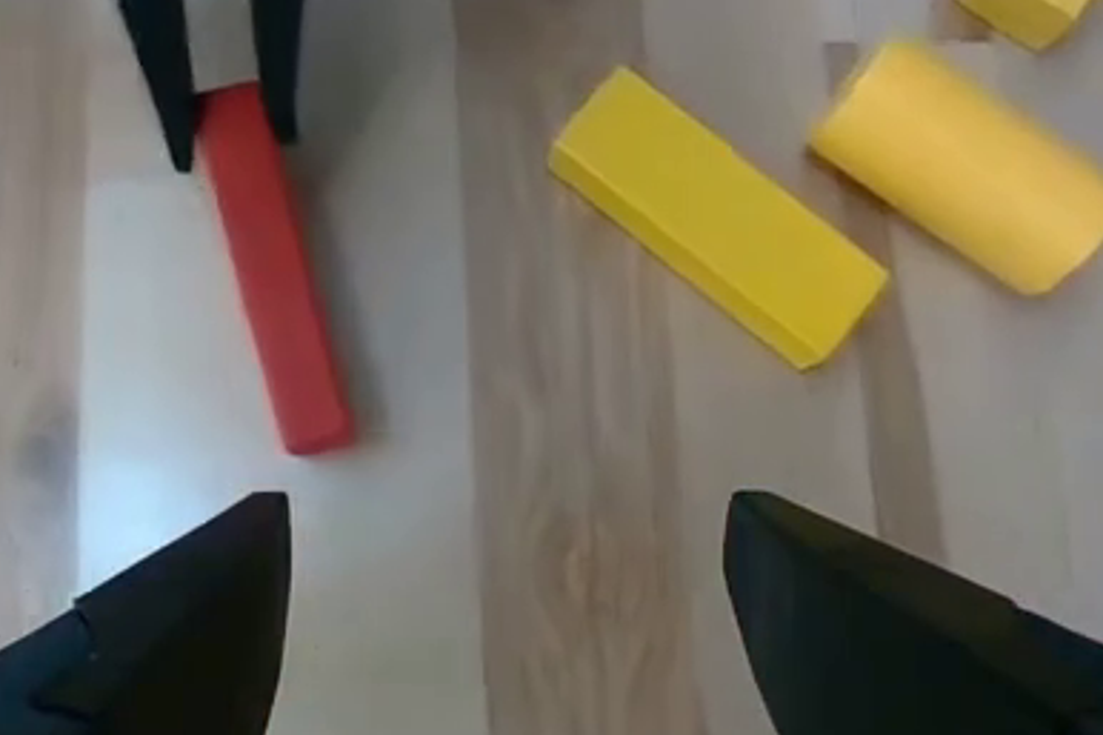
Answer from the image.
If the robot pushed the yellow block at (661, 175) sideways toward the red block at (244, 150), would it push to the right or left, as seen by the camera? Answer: Left.
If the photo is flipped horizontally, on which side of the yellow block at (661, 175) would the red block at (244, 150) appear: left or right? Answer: Right.
